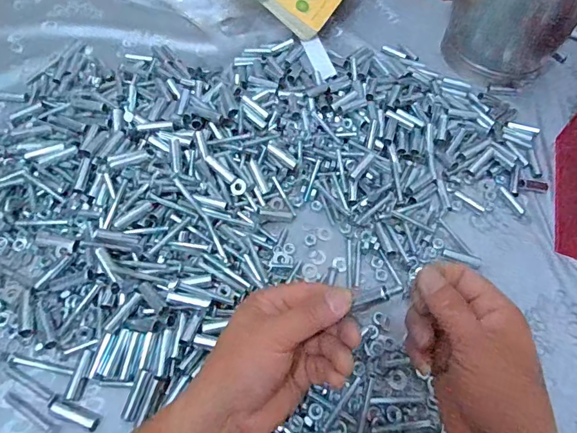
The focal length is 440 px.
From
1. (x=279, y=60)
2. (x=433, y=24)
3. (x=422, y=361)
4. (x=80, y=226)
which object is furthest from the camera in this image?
(x=433, y=24)

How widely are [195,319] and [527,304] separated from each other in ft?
1.085

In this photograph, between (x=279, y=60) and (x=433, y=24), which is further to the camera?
(x=433, y=24)

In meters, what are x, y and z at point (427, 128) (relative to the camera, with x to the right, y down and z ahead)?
(0.176, -0.112, 0.533)

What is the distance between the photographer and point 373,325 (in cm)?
42.8

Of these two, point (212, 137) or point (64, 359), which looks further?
point (212, 137)

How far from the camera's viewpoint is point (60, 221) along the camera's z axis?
18.08 inches

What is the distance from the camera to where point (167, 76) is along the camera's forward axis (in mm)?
571

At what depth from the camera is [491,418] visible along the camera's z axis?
0.277 m

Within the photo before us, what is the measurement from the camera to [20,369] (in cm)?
40.3

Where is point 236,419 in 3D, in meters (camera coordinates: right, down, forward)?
(-0.034, 0.134, 0.312)

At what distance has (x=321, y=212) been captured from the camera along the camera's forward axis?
491mm

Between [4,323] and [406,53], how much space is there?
1.919 feet

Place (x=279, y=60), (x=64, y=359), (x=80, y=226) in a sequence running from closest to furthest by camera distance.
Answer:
(x=64, y=359) → (x=80, y=226) → (x=279, y=60)

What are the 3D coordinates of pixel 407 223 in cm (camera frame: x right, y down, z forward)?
(13.1, 0.6, 47.5)

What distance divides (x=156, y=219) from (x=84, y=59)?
297mm

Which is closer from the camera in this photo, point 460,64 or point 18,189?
point 18,189

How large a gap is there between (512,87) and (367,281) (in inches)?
15.09

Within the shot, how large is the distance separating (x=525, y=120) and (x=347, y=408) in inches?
17.10

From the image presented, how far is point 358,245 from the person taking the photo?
46.9 cm

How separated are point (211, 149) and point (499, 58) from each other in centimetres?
42.1

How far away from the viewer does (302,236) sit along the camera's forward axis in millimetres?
477

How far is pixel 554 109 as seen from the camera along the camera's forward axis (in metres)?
0.585
